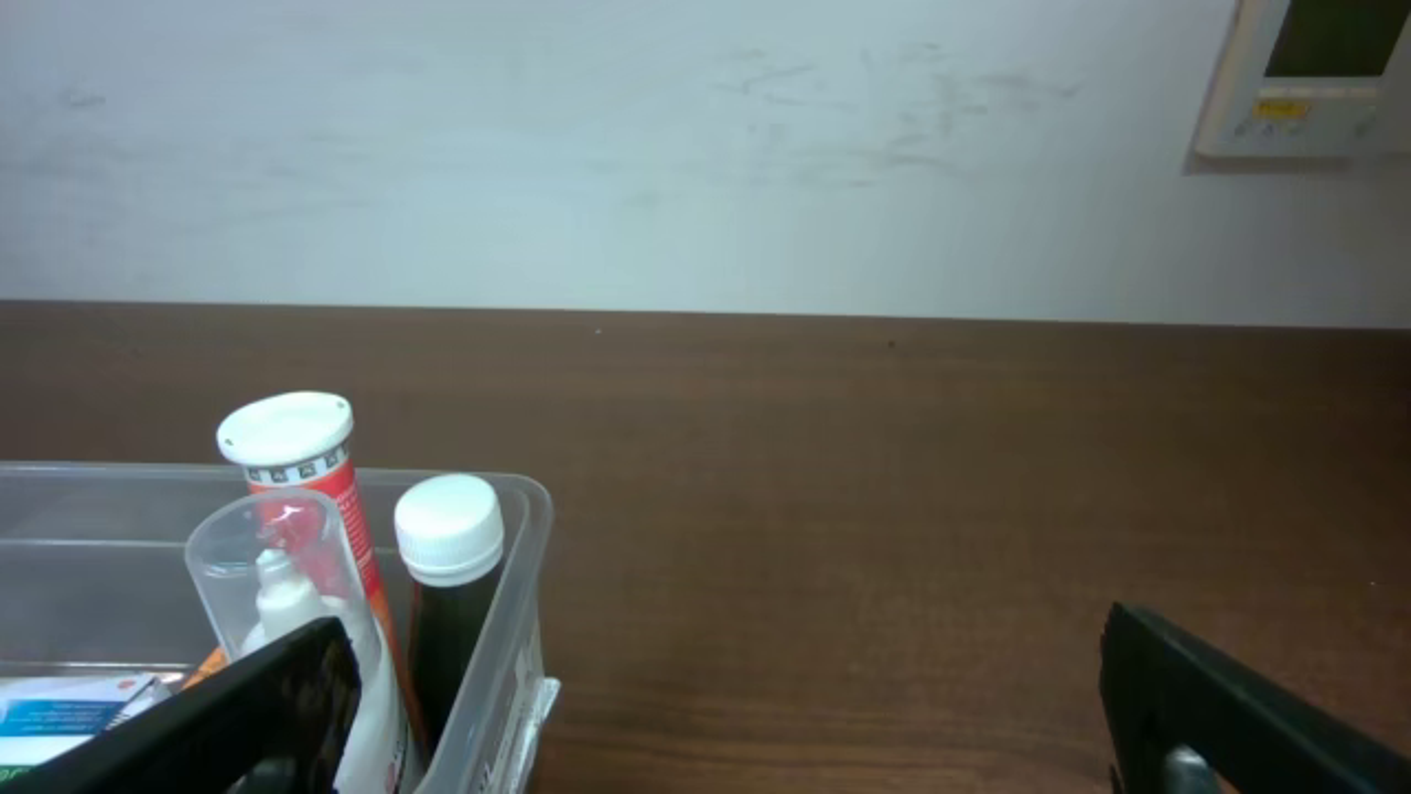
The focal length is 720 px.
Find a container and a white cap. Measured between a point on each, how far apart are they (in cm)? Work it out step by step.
Container: pixel (100, 519), depth ≈ 27.6 cm
White cap: pixel (448, 519), depth ≈ 20.6 cm
Offset in the image plane ≈ 16.2 cm
Depth offset = 27.6 − 20.6 = 7.0 cm
Distance = √(offset in the image plane² + depth offset²) = √(16.2² + 7.0²) = 17.6 cm
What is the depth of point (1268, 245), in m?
0.599
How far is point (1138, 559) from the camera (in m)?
0.358
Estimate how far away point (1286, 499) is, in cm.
40.0
